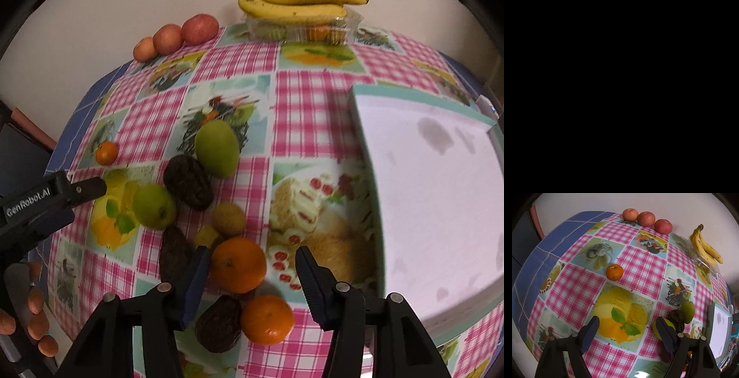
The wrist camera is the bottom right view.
[request] Which is nearer to the camera, would you say: the lone mandarin located at (614, 272) or the spot at pixel (671, 270)?
[reply] the lone mandarin located at (614, 272)
[request] Give me the depth of the spot at pixel (574, 240). A rough figure will do.
[reply] 9 in
[request] closer one? the spot at pixel (693, 242) / the spot at pixel (575, 281)
[reply] the spot at pixel (575, 281)
[request] Please determine how far apart the lone mandarin located at (614, 272) and the spot at pixel (671, 270) are. A rough figure will do.
[reply] 6 in
[request] Please compute the straight-line distance between the spot at pixel (618, 235) and the spot at pixel (697, 257). A rough figure will do.
[reply] 12 in
[request] Camera-to-spot at pixel (618, 235) range? A rough figure will do.
[reply] 9 in
[request] Let me check the distance from the spot at pixel (574, 240) to the spot at pixel (603, 345). A rough figure will do.
[reply] 12 in
